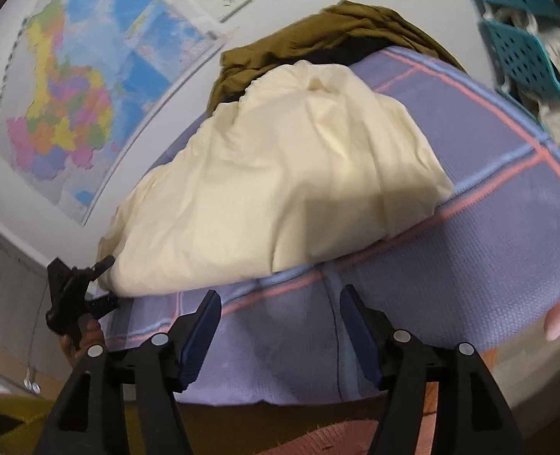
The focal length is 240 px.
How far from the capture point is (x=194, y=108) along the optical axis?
0.472 metres

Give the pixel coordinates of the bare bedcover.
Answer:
[489, 229]

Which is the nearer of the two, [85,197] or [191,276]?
[191,276]

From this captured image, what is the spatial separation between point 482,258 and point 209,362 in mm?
177

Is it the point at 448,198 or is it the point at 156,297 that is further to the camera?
the point at 156,297

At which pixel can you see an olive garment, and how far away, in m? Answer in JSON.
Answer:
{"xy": [317, 34], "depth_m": 0.214}

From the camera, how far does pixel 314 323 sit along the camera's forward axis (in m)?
0.118

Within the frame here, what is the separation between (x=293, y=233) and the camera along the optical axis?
0.127 metres

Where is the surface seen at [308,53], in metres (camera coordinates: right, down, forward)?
(0.037, -0.221, 0.239)

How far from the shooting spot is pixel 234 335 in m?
0.145

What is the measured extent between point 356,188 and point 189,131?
50.4 centimetres

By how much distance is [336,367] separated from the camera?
97mm

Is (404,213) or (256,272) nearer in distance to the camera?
(404,213)

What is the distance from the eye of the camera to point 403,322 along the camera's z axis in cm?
9.0

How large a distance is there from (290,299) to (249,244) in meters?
0.040

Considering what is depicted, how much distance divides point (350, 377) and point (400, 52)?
311 millimetres

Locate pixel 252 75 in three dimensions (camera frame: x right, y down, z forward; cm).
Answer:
(-4.0, -22.3, 29.5)

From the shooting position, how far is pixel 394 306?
97 mm

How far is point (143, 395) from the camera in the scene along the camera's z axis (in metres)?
0.045
